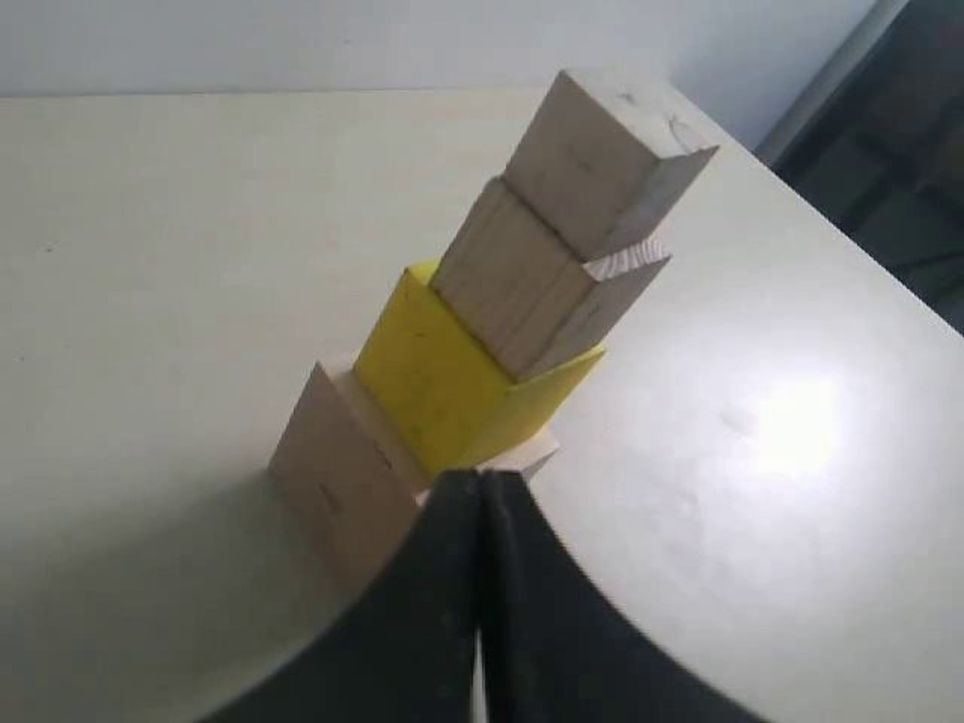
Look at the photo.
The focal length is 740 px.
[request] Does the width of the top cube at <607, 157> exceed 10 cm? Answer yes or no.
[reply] no
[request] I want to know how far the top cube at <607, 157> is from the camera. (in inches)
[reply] 8.1
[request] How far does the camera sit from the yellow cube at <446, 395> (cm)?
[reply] 26.2
